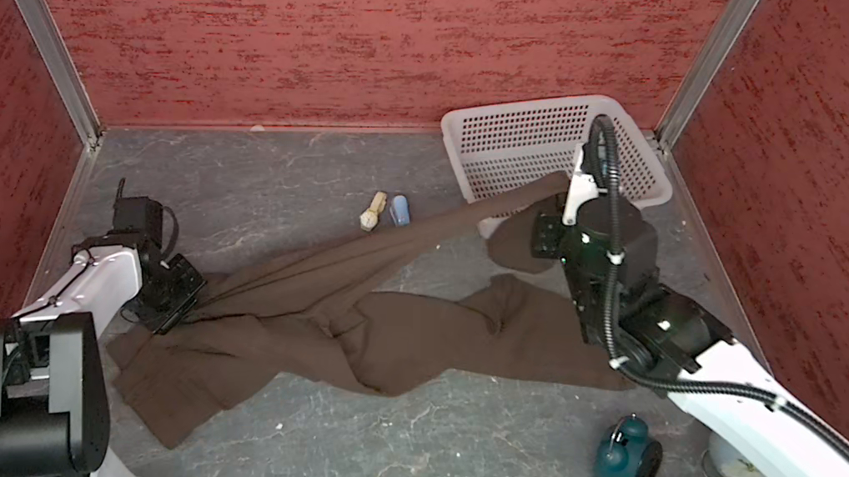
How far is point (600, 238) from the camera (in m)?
0.544
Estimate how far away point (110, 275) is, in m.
0.614
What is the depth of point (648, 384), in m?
0.519
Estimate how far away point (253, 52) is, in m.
1.125
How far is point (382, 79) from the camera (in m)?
1.171
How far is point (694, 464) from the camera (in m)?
0.834
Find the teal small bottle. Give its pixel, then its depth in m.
(617, 461), 0.762 m
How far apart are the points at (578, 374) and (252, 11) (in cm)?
80.0
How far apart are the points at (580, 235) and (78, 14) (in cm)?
92.5
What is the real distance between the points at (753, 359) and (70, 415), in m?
0.558
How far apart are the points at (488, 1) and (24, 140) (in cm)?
82.9
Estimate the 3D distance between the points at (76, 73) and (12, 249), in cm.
35.9
